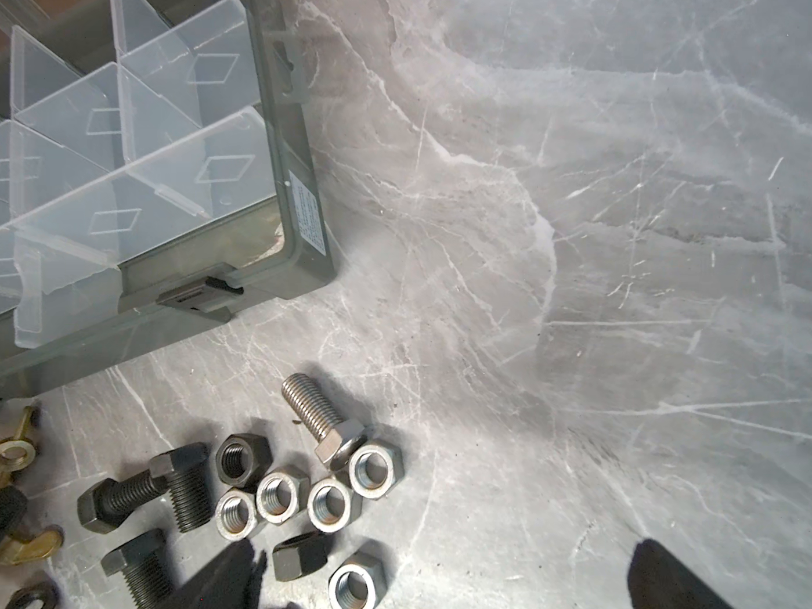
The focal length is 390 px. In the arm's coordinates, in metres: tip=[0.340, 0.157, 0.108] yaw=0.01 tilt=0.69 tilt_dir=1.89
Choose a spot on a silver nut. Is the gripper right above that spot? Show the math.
Silver nut: pixel (282, 487)
Going straight down, the gripper lands at: (486, 489)
Error right in the picture ~ -0.106 m
Error up in the picture ~ -0.002 m
Picture right, in the arm's axes = (cos(yaw), sin(yaw)) = (cos(0.01), sin(0.01)) = (1.000, 0.010)
Picture up, in the arm's axes = (-sin(yaw), cos(yaw)) = (-0.010, 1.000)
Move = error right * picture right + error up * picture up = -0.106 * (1.000, 0.010) + (-0.002) * (-0.010, 1.000) = (-0.106, -0.003) m
New position = tip + move = (0.340, 0.157) + (-0.106, -0.003) = (0.234, 0.154) m
Distance to move = sqrt((-0.106)**2 + (-0.003)**2) = 0.106 m
Lined up (within 0.02 m)? 0.106 >= 0.02, so no
